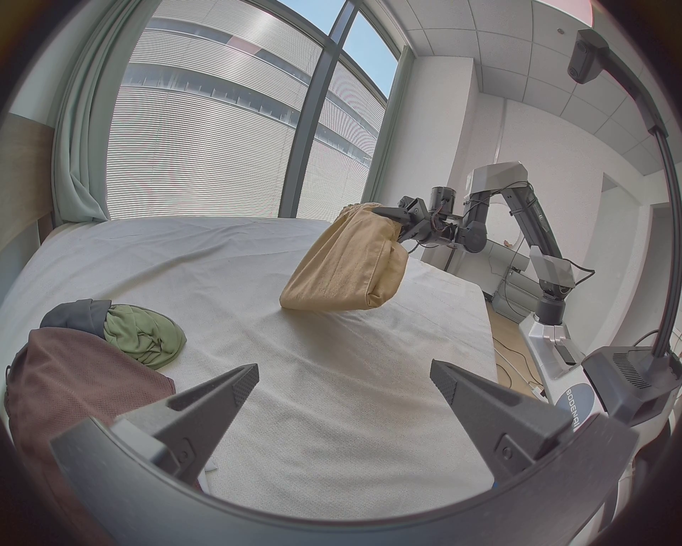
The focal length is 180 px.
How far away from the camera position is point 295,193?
4.677 feet

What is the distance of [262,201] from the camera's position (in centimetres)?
132.9

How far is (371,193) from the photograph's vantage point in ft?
6.663

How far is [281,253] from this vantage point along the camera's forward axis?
656 mm

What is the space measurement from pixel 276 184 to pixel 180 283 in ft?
4.210

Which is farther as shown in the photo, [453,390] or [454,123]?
[454,123]

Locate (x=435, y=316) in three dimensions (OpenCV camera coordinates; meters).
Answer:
(0.286, 0.131, 0.512)

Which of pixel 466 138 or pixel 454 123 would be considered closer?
pixel 454 123

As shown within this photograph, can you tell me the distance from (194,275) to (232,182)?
1.003 meters

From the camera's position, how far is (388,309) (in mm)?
486

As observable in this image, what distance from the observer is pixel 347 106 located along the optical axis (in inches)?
54.19

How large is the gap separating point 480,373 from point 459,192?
2.574 meters

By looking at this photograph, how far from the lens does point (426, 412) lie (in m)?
0.225

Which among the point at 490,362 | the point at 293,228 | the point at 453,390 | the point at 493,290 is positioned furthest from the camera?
the point at 493,290

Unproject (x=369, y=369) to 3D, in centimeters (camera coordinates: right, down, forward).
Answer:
(4.9, 16.4, 29.0)

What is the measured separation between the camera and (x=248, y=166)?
1104mm

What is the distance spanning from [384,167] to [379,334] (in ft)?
6.953

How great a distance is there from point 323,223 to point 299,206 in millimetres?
258

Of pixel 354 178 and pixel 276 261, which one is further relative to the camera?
pixel 354 178

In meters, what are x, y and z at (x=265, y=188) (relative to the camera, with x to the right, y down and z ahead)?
(-0.591, -0.663, 1.297)

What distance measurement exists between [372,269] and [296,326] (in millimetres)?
192

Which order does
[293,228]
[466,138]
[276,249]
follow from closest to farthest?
[276,249], [293,228], [466,138]

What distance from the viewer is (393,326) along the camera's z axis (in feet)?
1.383
